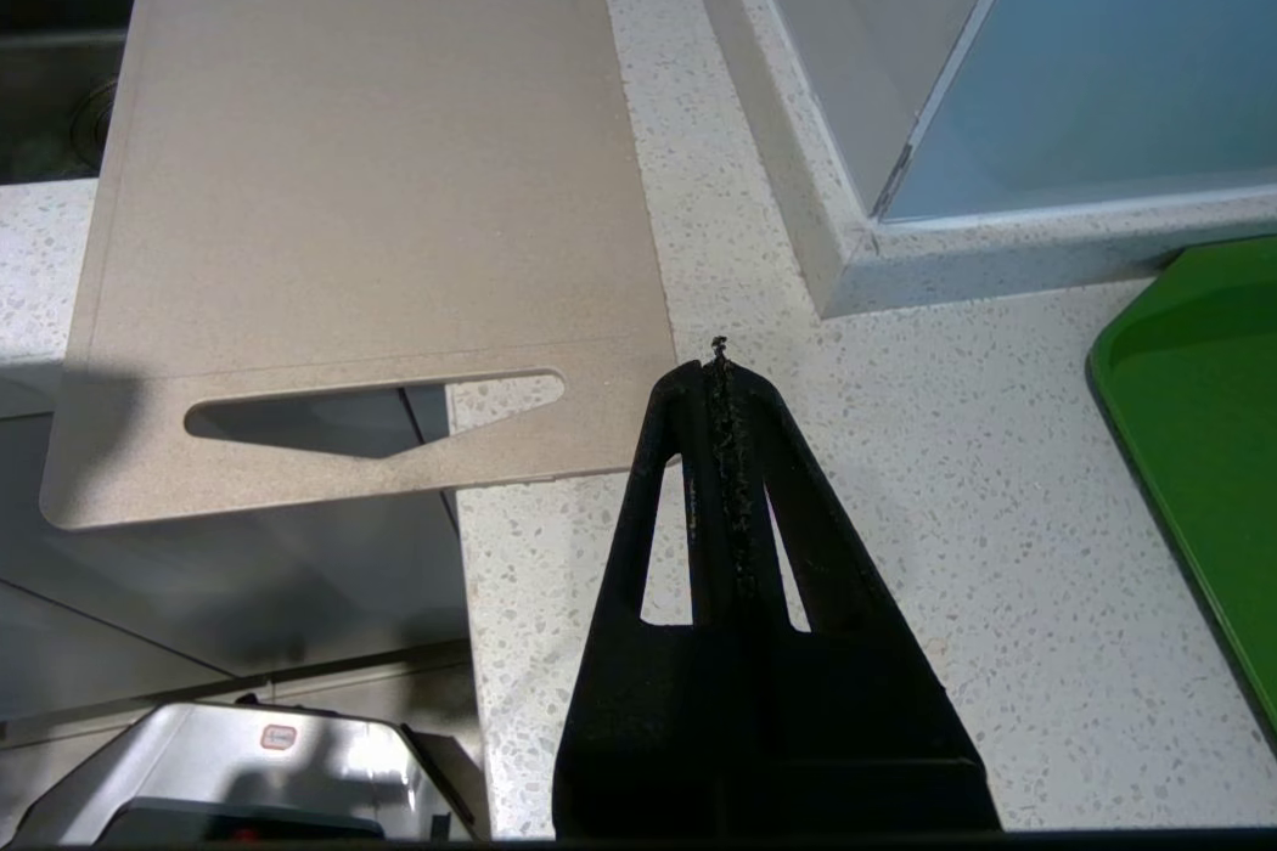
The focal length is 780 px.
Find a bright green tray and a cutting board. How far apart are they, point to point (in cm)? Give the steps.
Bright green tray: pixel (1253, 356), depth: about 37.1 cm
Cutting board: pixel (372, 226), depth: about 36.1 cm
Difference in the image plane: about 42.5 cm
Depth difference = 37.1 - 36.1 = 1.0 cm
Distance = sqrt(difference in the image plane^2 + depth difference^2) = sqrt(42.5^2 + 1.0^2) = 42.5 cm
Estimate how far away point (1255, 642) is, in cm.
30.1
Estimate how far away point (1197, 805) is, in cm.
27.6
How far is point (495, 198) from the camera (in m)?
0.374
